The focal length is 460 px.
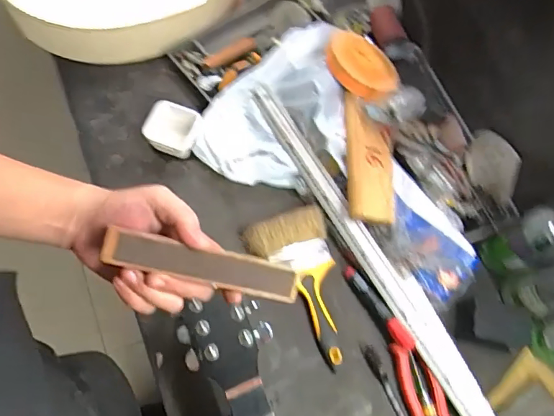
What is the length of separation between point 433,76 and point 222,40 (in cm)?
37.9

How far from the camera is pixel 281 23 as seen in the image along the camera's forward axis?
0.84m

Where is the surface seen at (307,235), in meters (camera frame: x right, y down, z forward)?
(0.046, 0.042, 0.687)

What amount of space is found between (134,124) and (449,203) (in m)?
0.52

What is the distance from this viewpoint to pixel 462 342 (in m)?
0.67

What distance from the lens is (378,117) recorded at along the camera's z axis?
67.1 centimetres

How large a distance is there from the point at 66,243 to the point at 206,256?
0.14 metres

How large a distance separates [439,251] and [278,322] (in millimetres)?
249

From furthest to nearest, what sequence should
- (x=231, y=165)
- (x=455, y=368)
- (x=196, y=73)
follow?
1. (x=196, y=73)
2. (x=231, y=165)
3. (x=455, y=368)

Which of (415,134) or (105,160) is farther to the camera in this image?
(105,160)

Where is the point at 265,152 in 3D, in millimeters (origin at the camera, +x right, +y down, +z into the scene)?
(-19, -87, 720)

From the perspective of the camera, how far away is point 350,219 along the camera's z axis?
680 millimetres

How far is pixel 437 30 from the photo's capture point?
0.66m

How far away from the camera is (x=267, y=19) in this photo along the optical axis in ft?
2.77

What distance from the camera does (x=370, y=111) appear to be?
67.0cm

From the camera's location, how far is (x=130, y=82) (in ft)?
2.59

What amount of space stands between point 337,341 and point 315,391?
2.88 inches

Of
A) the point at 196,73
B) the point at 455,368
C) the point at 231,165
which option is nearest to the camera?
the point at 455,368

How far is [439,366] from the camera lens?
0.62 m

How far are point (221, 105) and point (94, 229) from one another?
0.38 meters

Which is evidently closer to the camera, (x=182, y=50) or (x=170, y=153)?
(x=170, y=153)

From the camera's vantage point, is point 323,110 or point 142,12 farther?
point 142,12

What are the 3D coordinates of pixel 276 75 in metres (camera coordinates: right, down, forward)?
(-0.001, -0.214, 0.736)
